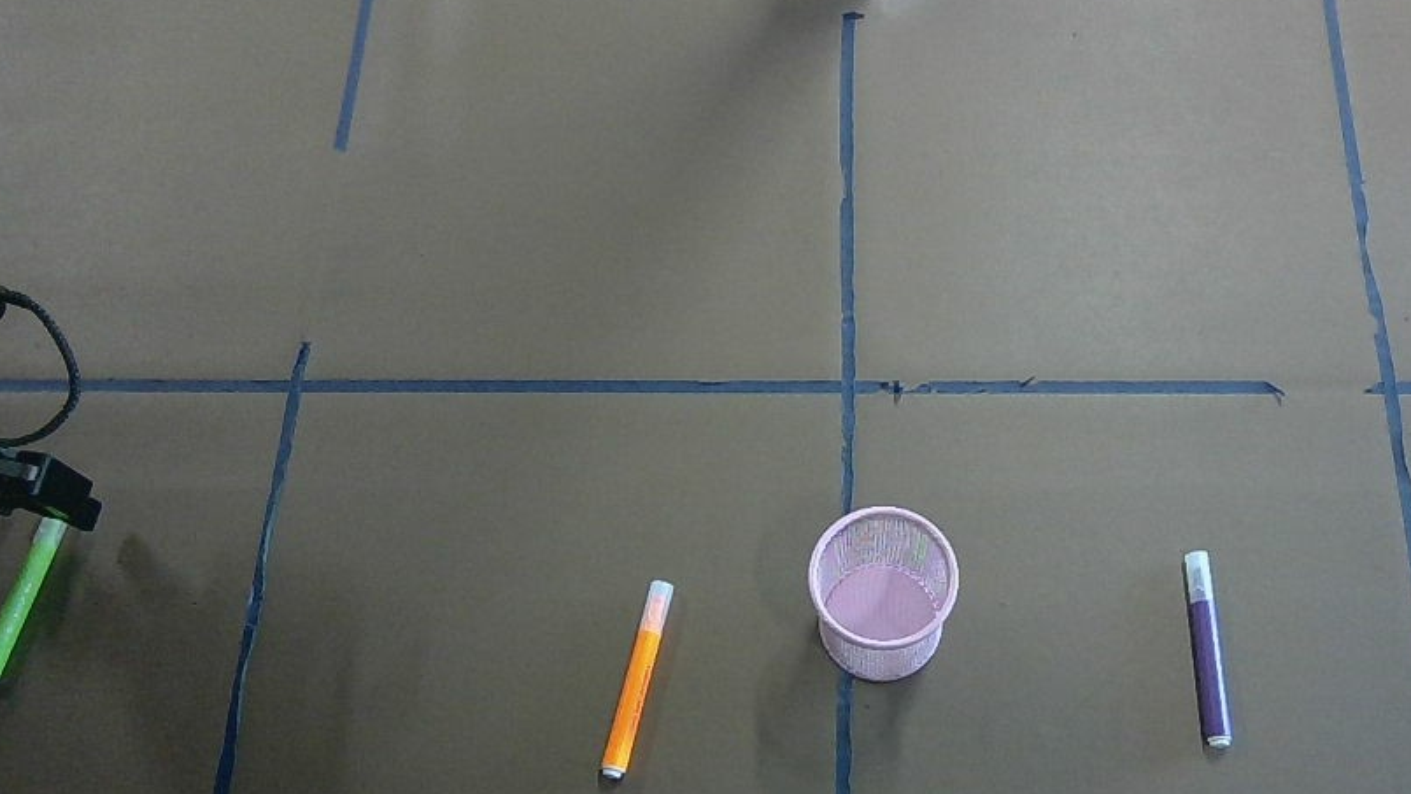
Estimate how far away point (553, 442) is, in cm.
88.2
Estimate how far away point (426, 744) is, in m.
0.80
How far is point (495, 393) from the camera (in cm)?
89.7
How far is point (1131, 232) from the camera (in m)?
0.95
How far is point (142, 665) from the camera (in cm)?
82.2
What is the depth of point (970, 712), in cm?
81.5
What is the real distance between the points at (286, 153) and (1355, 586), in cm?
87.6
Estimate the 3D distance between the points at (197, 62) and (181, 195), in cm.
13.0
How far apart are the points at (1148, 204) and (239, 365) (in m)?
0.70
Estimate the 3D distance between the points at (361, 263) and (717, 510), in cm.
34.5
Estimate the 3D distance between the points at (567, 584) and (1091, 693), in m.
0.36
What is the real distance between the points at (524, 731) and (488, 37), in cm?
58.6
